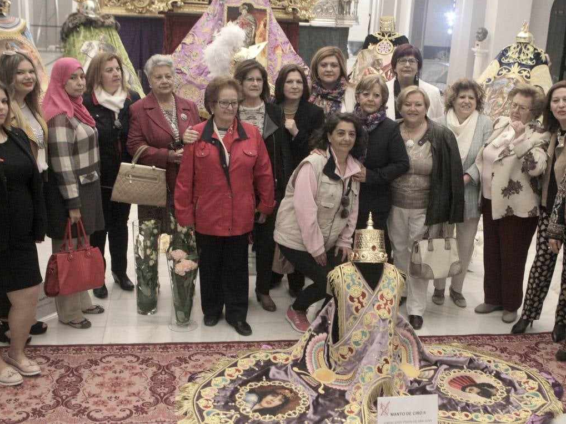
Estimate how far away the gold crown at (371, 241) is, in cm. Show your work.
Endpoints: (370, 212), (369, 263)
Physical span ≈ 25.4 cm
Apparent span = √((370 − 369)² + (263 − 212)²) = 51 px
Focal length ≈ 670 px
Distance = focal length × physical span / apparent span = 670 × 25.4 / 51 = 333.7 cm
